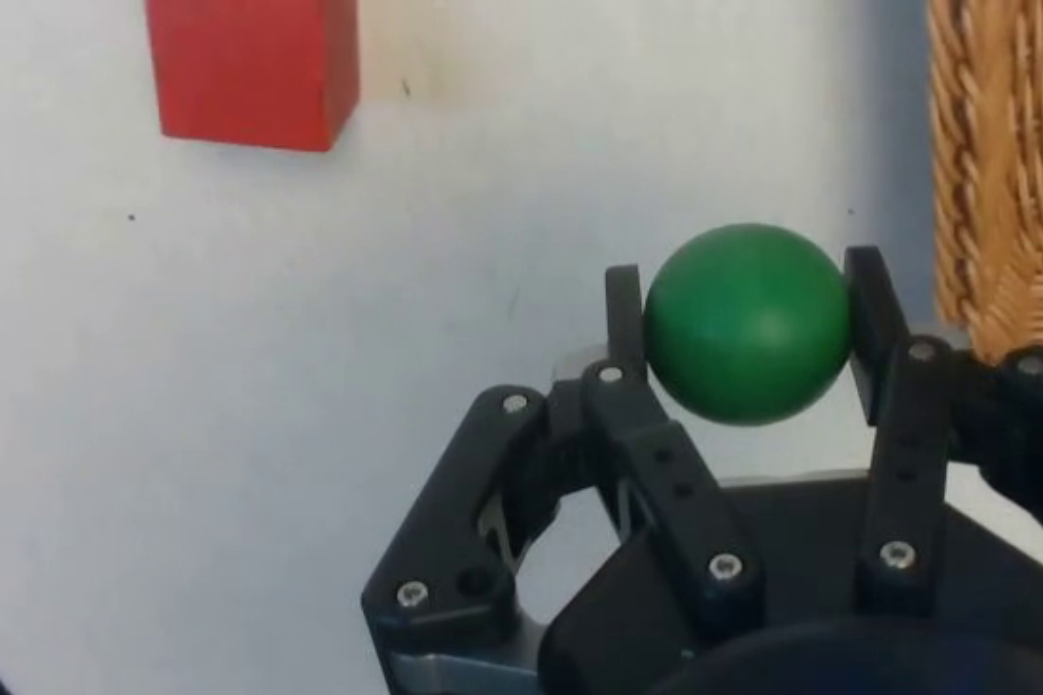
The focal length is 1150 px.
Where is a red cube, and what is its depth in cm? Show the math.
Position in the image: (250, 71)
Edges: (156, 75), (358, 75)
Size in the image = 358 - 156 = 202 px
True size ≈ 6.1 cm
Distance = focal length × true size / size in the image = 1150 × 6.1 / 202 = 34.7 cm
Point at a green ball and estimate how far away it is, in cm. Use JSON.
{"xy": [746, 317], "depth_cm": 20.0}
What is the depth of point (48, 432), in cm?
47.3
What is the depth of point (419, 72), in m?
0.379
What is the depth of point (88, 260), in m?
0.425
